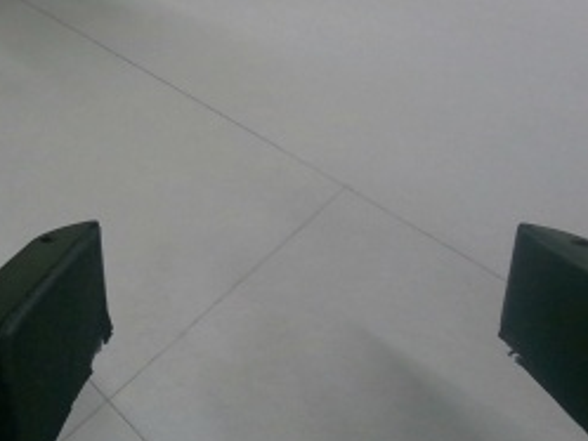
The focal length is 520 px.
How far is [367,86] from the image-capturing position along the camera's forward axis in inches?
7.84

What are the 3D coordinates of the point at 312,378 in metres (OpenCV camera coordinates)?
(0.004, 0.038, 0.124)

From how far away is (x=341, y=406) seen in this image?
0.119 metres

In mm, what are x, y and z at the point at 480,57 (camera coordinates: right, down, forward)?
(75, -66, 213)

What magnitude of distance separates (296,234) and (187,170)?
0.044 m

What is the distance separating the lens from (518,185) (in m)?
0.167

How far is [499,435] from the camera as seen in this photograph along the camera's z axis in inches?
4.60

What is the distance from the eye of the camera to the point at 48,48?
0.214m

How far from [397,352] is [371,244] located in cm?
3.4

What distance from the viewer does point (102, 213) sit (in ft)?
0.510

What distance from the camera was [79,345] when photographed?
0.281 feet

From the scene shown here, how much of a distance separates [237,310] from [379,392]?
0.135 feet

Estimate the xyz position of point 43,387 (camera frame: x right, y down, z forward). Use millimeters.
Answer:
(-36, 24, 72)

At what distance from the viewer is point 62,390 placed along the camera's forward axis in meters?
0.078

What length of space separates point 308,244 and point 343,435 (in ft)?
0.178

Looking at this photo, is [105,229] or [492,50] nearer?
[105,229]

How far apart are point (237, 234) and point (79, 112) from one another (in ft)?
0.280

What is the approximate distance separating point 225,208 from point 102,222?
0.124 feet

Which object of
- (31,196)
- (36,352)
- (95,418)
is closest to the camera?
(36,352)

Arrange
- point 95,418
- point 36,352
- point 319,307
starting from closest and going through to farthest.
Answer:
point 36,352 → point 95,418 → point 319,307

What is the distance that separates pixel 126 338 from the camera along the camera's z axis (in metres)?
0.129

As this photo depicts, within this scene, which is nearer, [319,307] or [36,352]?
[36,352]
